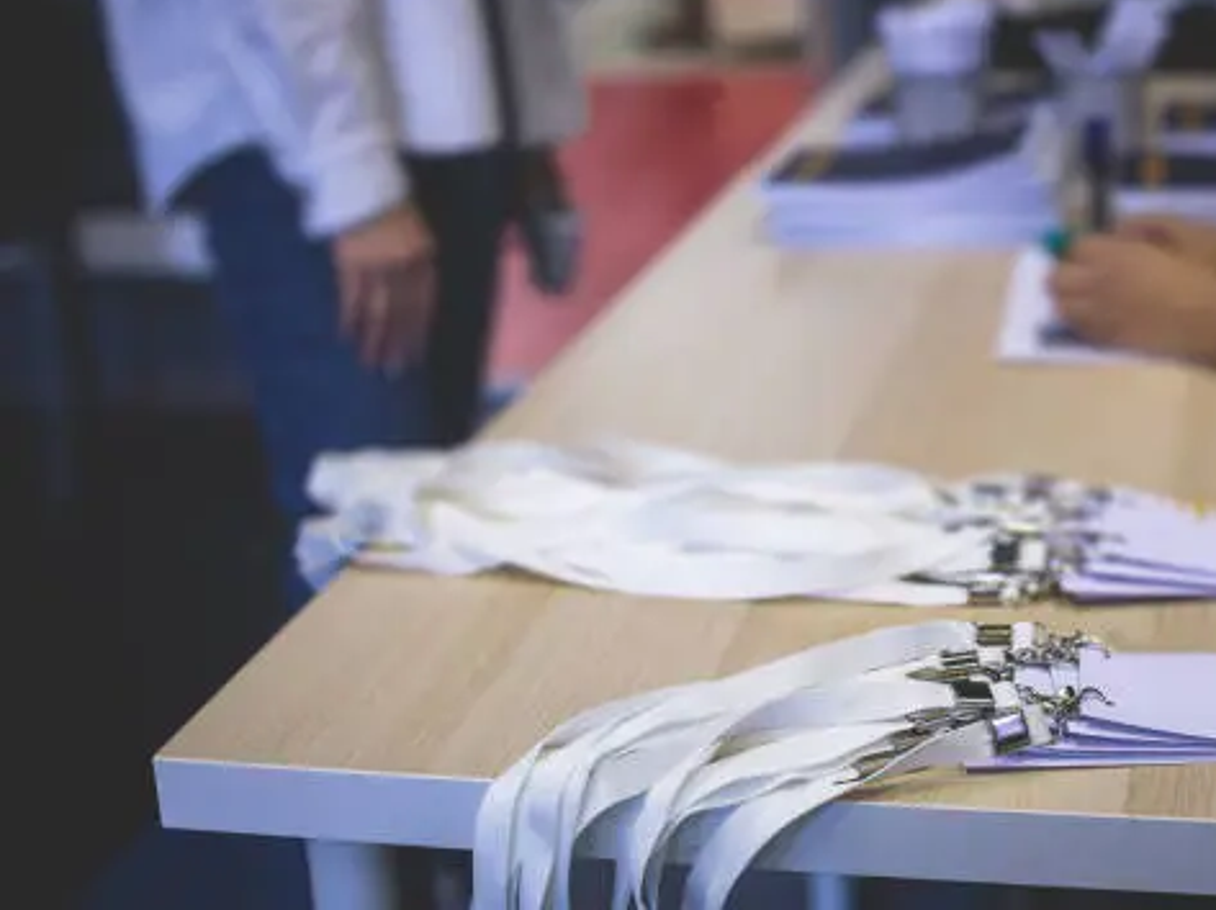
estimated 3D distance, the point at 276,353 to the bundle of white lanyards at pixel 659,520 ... 49 centimeters
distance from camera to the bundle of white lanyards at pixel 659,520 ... 137 centimeters
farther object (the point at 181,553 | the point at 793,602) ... the point at 181,553
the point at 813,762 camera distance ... 119 centimeters
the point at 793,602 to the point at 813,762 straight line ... 15 centimeters
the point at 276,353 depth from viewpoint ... 178 centimeters
